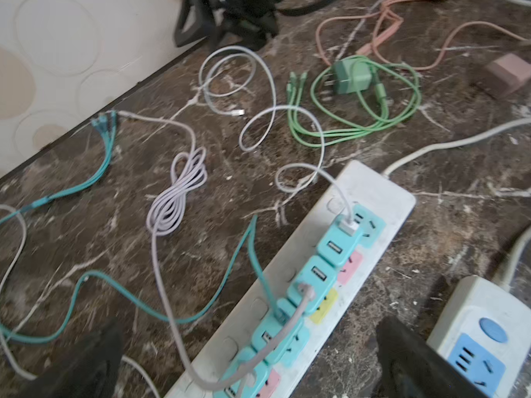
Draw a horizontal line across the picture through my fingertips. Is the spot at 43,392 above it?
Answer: no
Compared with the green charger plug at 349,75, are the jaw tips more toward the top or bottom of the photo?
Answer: bottom
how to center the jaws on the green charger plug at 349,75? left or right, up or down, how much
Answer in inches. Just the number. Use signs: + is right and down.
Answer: [5.6, -2.1]
